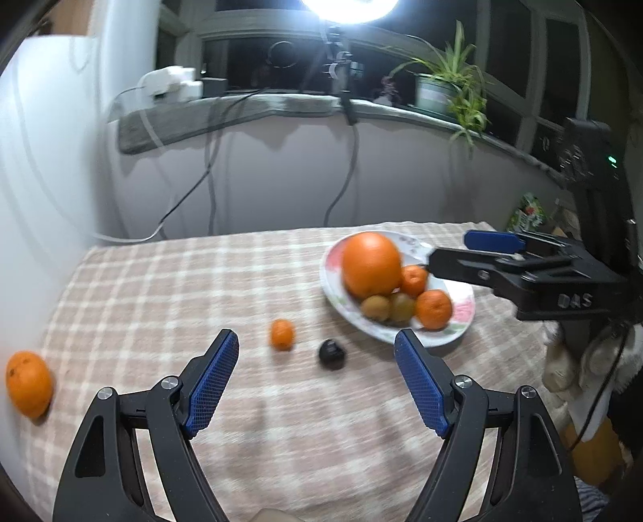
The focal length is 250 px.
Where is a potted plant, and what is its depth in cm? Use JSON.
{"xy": [449, 86], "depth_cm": 40.6}
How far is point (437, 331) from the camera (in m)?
0.216
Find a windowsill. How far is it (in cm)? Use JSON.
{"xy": [281, 107], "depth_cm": 36.3}
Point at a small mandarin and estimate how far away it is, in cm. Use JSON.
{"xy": [282, 334], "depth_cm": 21.0}
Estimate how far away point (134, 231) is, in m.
0.448
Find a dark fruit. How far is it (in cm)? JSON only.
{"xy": [332, 353], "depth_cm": 20.0}
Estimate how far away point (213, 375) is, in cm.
8.3
